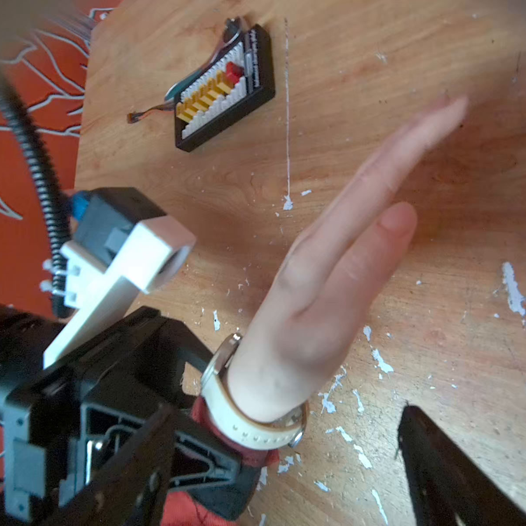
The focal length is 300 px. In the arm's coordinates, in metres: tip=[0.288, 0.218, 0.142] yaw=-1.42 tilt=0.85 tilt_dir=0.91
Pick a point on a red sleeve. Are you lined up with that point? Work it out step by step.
Red sleeve: pixel (201, 414)
Going straight down, the gripper lands at: (410, 358)
Offset right in the image ≈ -0.065 m
Offset up in the image ≈ -0.016 m
Image right, in the arm's axes = (cos(yaw), sin(yaw)) = (cos(-1.42), sin(-1.42)) = (0.150, -0.989)
Image up, in the arm's axes = (-sin(yaw), cos(yaw)) = (0.989, 0.150)
Move = offset right × image right + offset up × image up = -0.065 × (0.150, -0.989) + (-0.016) × (0.989, 0.150) = (-0.026, 0.062) m
Goal = tip + move = (0.288, 0.218) + (-0.026, 0.062) = (0.262, 0.280) m
Length of the move = √((-0.026)² + 0.062²) = 0.067 m
Lined up (within 0.02 m)? 0.067 ≥ 0.02, so no
